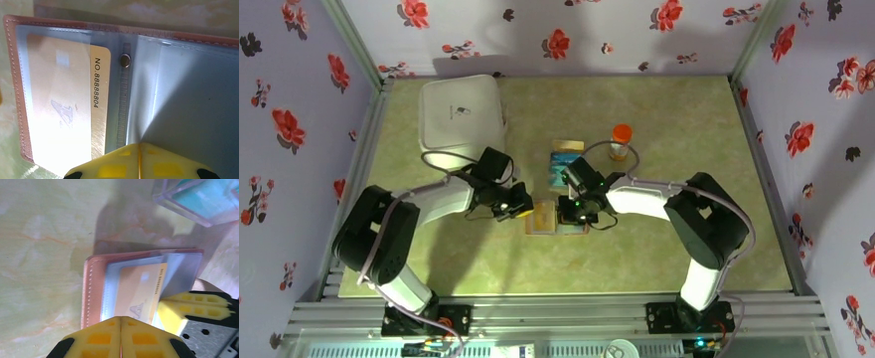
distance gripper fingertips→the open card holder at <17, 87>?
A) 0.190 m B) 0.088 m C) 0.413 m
B
